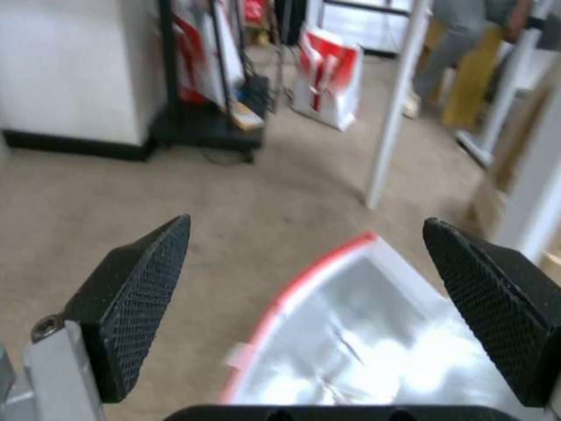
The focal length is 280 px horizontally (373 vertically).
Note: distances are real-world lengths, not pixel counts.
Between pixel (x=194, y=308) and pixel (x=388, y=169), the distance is 89.3 centimetres.
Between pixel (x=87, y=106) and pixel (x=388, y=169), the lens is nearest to pixel (x=87, y=106).
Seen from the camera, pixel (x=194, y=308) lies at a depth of 61.0 centimetres.
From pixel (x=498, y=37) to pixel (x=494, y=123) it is 45.7 centimetres.
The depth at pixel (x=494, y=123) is 127.6 centimetres.
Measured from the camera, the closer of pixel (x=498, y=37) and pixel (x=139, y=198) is pixel (x=139, y=198).
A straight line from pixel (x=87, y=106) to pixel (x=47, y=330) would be 104.9 centimetres long.
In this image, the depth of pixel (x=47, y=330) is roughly 6.0 centimetres.
